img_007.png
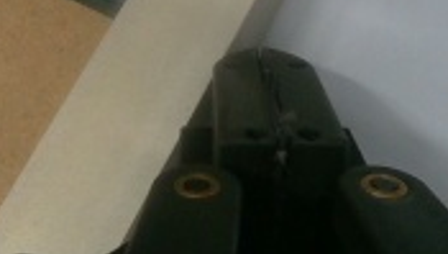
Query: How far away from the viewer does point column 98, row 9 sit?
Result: 10.3 cm
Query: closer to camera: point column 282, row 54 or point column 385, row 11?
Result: point column 282, row 54
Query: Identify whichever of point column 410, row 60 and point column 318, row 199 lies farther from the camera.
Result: point column 410, row 60
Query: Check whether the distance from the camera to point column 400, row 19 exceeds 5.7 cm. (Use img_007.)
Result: yes
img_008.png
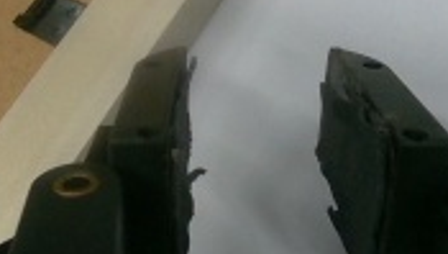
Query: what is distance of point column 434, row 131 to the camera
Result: 7.5 cm
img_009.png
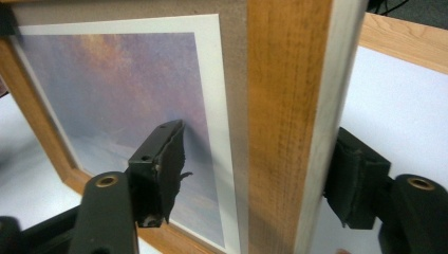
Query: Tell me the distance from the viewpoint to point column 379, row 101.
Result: 21.6 cm
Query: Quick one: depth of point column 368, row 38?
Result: 30.0 cm
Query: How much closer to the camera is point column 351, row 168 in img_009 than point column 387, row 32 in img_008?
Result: 8.1 cm
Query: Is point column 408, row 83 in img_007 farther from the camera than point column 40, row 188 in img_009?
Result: no
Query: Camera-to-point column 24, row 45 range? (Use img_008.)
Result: 13.9 cm
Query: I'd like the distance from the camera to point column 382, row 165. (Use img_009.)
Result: 6.4 cm
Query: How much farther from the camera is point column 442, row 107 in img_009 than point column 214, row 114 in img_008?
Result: 5.0 cm
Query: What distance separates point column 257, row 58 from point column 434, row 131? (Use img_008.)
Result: 8.0 cm
